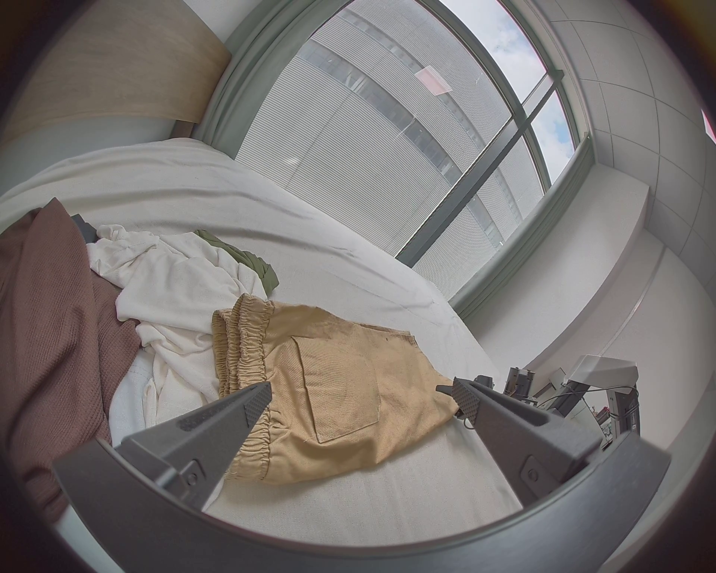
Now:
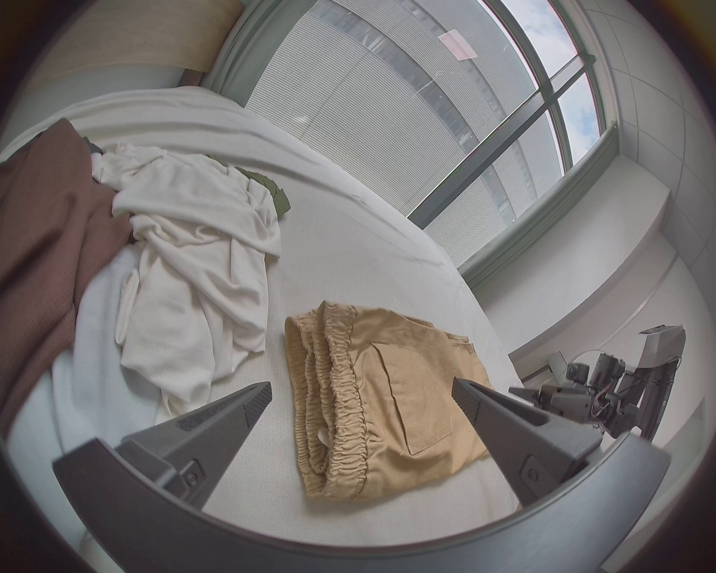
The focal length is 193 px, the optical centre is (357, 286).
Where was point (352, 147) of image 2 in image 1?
[339, 192]
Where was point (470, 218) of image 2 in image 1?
[458, 248]
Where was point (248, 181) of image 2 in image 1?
[238, 266]
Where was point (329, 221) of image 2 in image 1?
[318, 285]
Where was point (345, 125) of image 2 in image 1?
[331, 171]
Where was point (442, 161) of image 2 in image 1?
[427, 197]
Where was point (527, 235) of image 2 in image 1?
[516, 256]
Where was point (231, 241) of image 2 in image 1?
hidden
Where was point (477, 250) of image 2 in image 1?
[469, 277]
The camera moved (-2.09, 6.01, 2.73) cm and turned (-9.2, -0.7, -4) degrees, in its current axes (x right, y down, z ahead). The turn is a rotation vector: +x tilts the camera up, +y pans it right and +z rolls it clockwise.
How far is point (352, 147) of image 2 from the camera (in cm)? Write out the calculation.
Same point in image 1: (339, 192)
Lens distortion: too large to triangulate
Depth by eye ≈ 98.6 cm
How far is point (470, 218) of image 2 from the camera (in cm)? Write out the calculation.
Same point in image 1: (458, 248)
Lens distortion: too large to triangulate
Depth by eye ≈ 136.3 cm
